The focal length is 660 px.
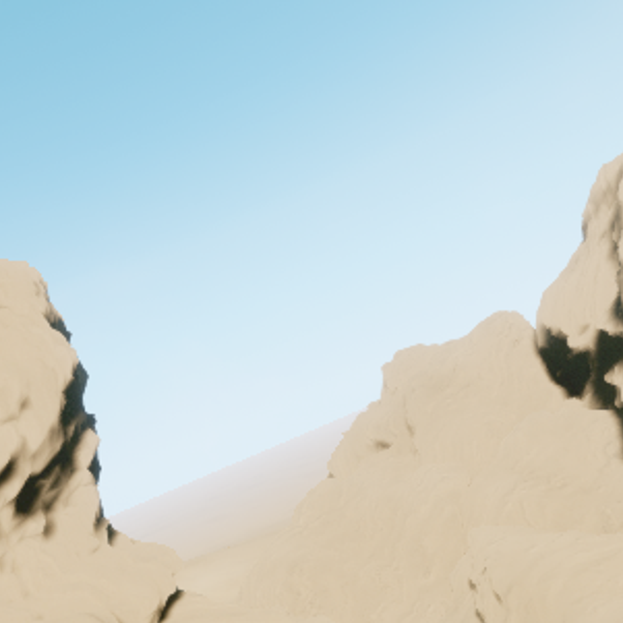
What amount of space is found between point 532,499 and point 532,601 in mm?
30093

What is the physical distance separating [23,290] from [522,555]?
39.3 metres

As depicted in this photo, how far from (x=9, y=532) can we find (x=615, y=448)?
69.9 meters

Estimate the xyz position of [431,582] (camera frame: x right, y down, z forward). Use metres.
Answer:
(13.42, 31.63, 75.58)

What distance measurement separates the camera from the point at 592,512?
239ft

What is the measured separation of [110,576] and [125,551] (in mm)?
2042

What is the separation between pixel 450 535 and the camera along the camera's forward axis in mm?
77486

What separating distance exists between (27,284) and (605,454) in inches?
2658

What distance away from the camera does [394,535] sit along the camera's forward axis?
79.3m

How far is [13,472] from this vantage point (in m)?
26.5

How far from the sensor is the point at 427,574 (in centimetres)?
7617

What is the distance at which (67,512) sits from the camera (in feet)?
94.1

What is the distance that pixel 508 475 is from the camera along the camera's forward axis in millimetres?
79104

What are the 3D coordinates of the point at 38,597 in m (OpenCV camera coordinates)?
(-11.34, 11.87, 25.46)

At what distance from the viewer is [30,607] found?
961 inches

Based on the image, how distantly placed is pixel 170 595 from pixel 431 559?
53791 mm

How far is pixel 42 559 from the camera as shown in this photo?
87.0 ft

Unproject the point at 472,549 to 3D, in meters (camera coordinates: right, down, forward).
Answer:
(13.56, 20.81, 57.05)
